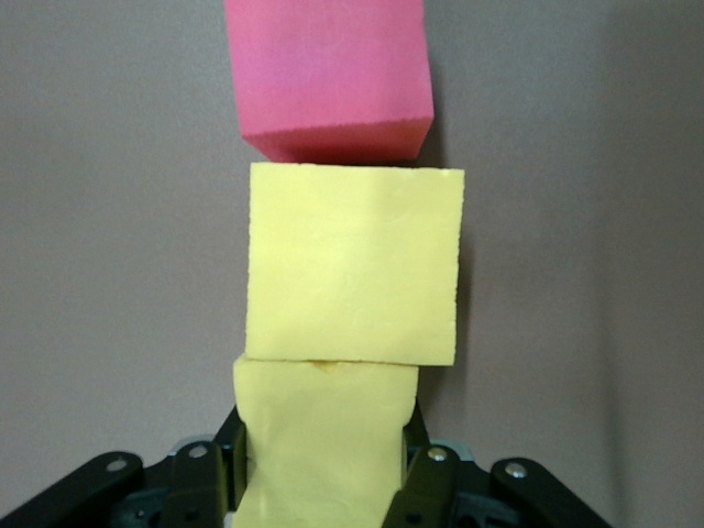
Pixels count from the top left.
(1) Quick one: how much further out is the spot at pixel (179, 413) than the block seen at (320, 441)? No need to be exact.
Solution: approximately 0.05 m
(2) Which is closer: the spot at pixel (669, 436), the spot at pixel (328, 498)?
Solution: the spot at pixel (328, 498)
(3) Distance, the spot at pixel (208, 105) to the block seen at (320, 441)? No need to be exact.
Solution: approximately 0.14 m
